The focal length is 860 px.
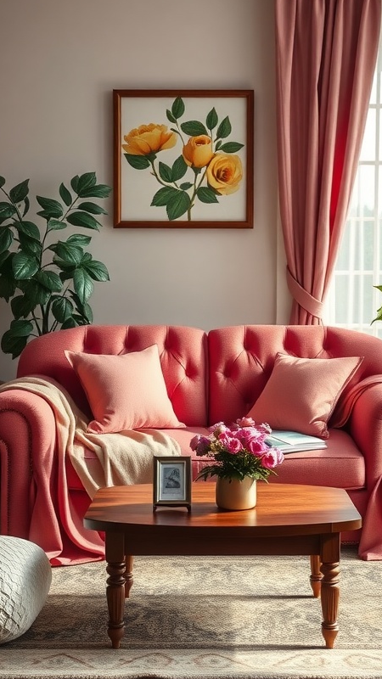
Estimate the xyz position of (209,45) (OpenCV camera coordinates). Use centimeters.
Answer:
(10, -166, 483)

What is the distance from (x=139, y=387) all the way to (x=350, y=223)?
5.54ft

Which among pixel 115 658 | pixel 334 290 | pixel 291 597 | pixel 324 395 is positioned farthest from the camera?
pixel 334 290

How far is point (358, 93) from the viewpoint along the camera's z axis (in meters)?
4.61

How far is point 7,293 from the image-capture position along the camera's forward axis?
14.9ft

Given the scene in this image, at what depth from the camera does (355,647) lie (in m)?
2.76

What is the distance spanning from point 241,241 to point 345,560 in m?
2.03

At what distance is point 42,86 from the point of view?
4884 millimetres

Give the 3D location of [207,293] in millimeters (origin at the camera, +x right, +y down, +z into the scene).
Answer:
(95, -266, 4943)

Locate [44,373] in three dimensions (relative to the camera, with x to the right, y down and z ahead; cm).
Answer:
(-71, 16, 417)

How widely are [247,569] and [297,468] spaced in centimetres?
46

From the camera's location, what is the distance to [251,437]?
2.82 m

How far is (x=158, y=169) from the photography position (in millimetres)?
4869

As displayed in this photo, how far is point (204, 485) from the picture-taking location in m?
3.20

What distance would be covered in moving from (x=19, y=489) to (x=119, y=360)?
2.62 ft

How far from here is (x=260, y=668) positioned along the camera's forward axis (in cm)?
262

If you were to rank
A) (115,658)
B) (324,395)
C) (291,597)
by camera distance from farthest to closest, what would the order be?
(324,395) > (291,597) > (115,658)

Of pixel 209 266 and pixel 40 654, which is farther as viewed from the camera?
pixel 209 266

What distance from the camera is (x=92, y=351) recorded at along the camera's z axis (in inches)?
168

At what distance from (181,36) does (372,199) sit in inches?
55.9

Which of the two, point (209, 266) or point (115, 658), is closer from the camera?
point (115, 658)

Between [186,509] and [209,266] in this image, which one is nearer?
[186,509]

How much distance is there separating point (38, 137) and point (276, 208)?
142 centimetres
